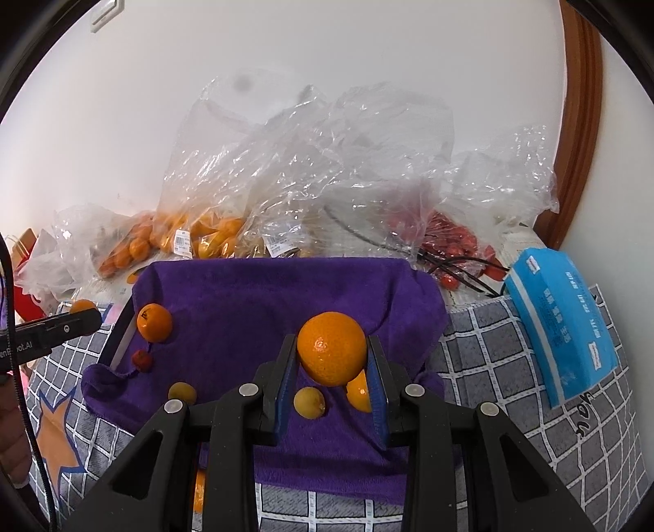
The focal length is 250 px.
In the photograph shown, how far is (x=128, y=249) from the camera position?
32.7cm

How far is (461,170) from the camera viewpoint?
298mm

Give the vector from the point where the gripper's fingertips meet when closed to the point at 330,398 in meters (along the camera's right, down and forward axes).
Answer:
(-0.002, 0.058, 0.054)

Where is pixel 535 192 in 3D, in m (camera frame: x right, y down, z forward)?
(0.263, -0.111, 0.232)

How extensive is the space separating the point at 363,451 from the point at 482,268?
0.772 feet

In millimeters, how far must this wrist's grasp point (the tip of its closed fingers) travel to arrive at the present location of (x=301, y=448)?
99

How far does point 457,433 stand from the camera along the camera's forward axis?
6.2cm

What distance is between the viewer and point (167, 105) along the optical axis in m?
0.258

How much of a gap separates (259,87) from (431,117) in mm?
254

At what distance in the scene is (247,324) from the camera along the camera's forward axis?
24.3 centimetres

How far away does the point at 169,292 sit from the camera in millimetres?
272

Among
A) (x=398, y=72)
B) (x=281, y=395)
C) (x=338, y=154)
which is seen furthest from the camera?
(x=398, y=72)

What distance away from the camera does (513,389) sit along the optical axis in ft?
0.536

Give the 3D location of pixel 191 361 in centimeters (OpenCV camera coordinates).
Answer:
(-14.0, 8.2, 21.3)

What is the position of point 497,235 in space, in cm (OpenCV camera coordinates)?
(23.5, -6.2, 29.8)

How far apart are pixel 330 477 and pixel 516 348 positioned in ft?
0.647

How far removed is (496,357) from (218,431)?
0.232 meters

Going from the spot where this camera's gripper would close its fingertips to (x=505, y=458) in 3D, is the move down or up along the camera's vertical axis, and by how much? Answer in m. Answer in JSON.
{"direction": "down", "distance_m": 0.016}

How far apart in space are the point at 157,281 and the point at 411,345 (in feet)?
1.000

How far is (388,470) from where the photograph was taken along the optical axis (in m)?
0.135

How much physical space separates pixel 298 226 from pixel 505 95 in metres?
0.373

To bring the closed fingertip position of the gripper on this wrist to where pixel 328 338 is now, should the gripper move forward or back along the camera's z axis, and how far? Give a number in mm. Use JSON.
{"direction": "back", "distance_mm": 28}

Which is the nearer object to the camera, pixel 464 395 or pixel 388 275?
pixel 464 395

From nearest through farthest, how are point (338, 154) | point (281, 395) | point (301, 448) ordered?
point (281, 395) → point (301, 448) → point (338, 154)

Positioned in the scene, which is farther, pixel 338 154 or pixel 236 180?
pixel 236 180

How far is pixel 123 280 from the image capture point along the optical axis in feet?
1.014

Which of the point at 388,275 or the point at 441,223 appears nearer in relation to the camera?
the point at 388,275
